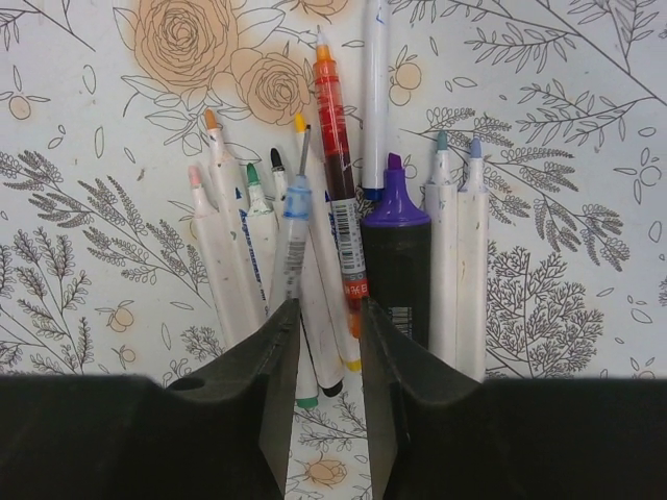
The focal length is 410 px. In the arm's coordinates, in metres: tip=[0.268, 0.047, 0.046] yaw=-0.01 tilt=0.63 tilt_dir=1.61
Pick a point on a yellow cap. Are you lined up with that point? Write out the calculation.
Yellow cap: pixel (299, 122)
Where the gripper would land if it went straight down: (332, 287)
Error right in the image ≈ -0.013 m
Error up in the image ≈ 0.067 m
Image right, in the arm's axes = (cos(yaw), sin(yaw)) = (cos(-0.01), sin(-0.01)) = (1.000, -0.010)
Image up, in the arm's axes = (-sin(yaw), cos(yaw)) = (0.010, 1.000)
Move = error right · image right + error up · image up = -0.013 · (1.000, -0.010) + 0.067 · (0.010, 1.000) = (-0.012, 0.067) m
Target = tip + move = (0.268, 0.047) + (-0.012, 0.067) = (0.256, 0.114) m
Length of the move = √((-0.012)² + 0.067²) = 0.068 m
Lined up (within 0.02 m)? 0.068 ≥ 0.02, so no
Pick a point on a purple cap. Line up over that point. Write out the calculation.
Purple cap: pixel (397, 210)
Where the gripper would land if it went straight down: (332, 287)
Error right in the image ≈ 0.026 m
Error up in the image ≈ 0.033 m
Image right, in the arm's axes = (cos(yaw), sin(yaw)) = (cos(-0.01), sin(-0.01)) = (1.000, -0.010)
Image up, in the arm's axes = (-sin(yaw), cos(yaw)) = (0.010, 1.000)
Move = error right · image right + error up · image up = 0.026 · (1.000, -0.010) + 0.033 · (0.010, 1.000) = (0.026, 0.033) m
Target = tip + move = (0.268, 0.047) + (0.026, 0.033) = (0.294, 0.080) m
Length of the move = √(0.026² + 0.033²) = 0.042 m
Already lined up (within 0.02 m)? 0.042 ≥ 0.02, so no
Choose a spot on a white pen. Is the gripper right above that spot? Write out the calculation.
White pen: pixel (376, 114)
Where the gripper would land if it went straight down: (332, 287)
Error right in the image ≈ 0.017 m
Error up in the image ≈ 0.069 m
Image right, in the arm's axes = (cos(yaw), sin(yaw)) = (cos(-0.01), sin(-0.01)) = (1.000, -0.010)
Image up, in the arm's axes = (-sin(yaw), cos(yaw)) = (0.010, 1.000)
Move = error right · image right + error up · image up = 0.017 · (1.000, -0.010) + 0.069 · (0.010, 1.000) = (0.018, 0.069) m
Target = tip + move = (0.268, 0.047) + (0.018, 0.069) = (0.286, 0.116) m
Length of the move = √(0.018² + 0.069²) = 0.071 m
Lined up (within 0.02 m)? 0.071 ≥ 0.02, so no
